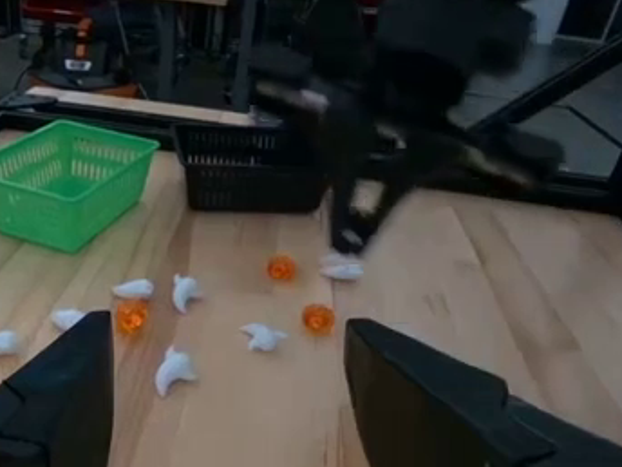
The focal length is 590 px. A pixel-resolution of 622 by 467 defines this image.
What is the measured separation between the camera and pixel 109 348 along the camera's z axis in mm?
88

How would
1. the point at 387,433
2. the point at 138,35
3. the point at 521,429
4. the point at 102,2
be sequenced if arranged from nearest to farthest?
the point at 521,429
the point at 387,433
the point at 102,2
the point at 138,35

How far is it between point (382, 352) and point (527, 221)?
607 mm

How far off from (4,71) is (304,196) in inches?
115.90

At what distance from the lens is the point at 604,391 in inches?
16.77

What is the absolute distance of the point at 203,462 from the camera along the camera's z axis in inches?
11.91

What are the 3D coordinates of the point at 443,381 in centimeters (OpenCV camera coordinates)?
(1.8, 2.1, 8.6)

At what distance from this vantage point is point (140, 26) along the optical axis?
110.11 inches

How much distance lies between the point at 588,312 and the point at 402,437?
1.565ft

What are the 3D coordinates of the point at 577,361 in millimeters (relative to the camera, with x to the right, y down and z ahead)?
(187, 91, 452)

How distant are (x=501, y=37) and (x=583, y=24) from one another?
5817 mm

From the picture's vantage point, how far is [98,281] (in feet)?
1.40

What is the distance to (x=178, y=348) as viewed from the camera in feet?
1.24

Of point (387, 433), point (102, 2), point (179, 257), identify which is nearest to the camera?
point (387, 433)

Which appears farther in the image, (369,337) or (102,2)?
(102,2)

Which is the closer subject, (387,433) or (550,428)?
(550,428)

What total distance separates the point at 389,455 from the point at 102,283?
0.37 m

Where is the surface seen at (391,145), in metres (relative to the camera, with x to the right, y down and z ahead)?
(0.043, -0.049, 0.342)

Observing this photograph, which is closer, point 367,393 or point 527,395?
point 367,393

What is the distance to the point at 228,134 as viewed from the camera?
0.63 meters

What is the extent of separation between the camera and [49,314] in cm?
38.1

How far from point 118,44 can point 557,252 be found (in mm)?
2364

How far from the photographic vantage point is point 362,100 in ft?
1.12
